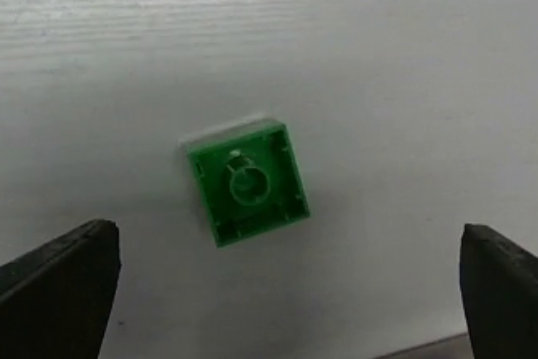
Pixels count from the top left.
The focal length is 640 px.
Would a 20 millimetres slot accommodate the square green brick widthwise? Nope
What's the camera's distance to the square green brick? 199 millimetres
